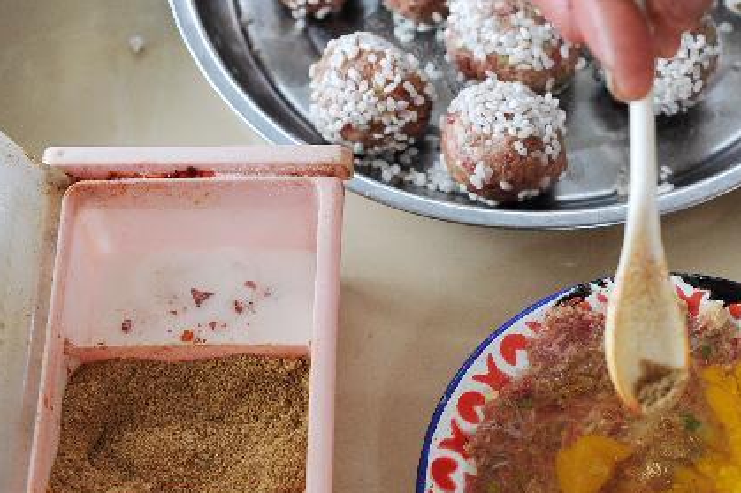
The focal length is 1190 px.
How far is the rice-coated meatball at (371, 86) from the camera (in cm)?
44.2
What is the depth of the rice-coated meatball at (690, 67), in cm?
44.9
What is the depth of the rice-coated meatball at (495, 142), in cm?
42.4
